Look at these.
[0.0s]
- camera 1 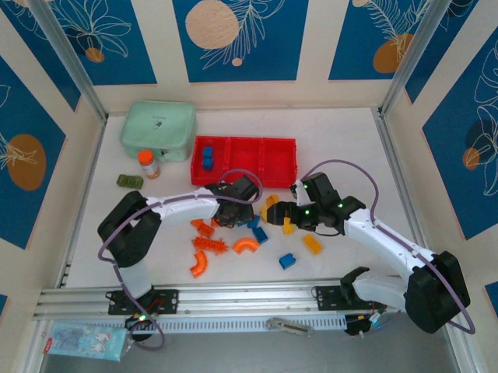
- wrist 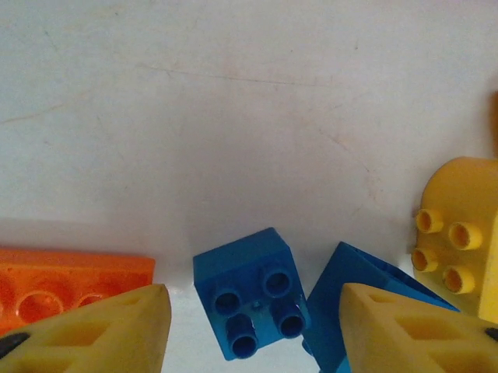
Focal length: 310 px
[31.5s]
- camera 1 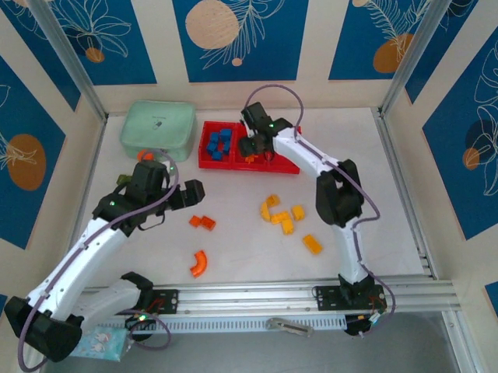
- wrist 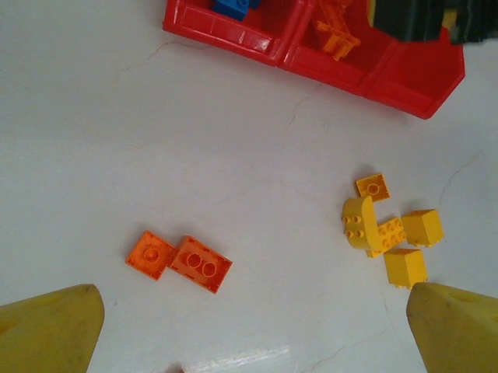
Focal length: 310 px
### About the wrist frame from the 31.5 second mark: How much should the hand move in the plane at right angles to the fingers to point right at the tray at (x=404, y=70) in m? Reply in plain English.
Shift 0.214 m right and 0.034 m up.

